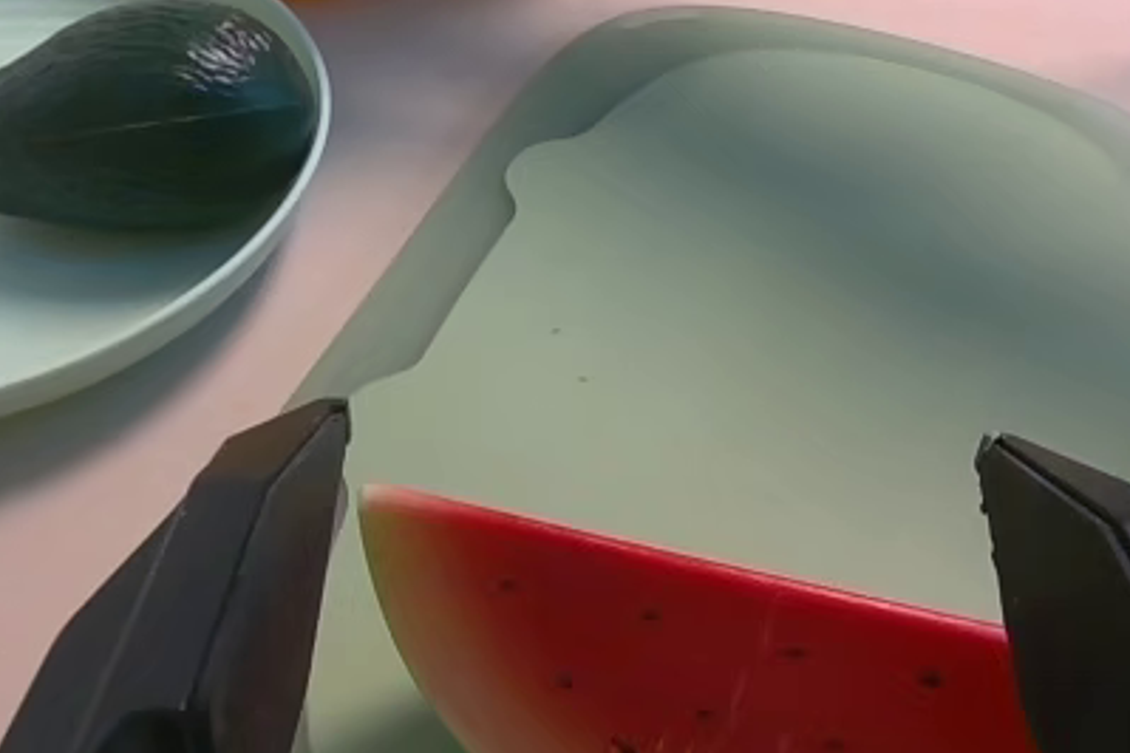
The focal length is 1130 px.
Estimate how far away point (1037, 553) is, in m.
0.11
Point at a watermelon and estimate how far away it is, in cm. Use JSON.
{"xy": [746, 731], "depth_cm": 16.3}
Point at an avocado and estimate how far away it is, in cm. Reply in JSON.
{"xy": [160, 111], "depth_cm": 27.0}
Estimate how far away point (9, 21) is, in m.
0.35
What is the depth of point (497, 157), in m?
0.32
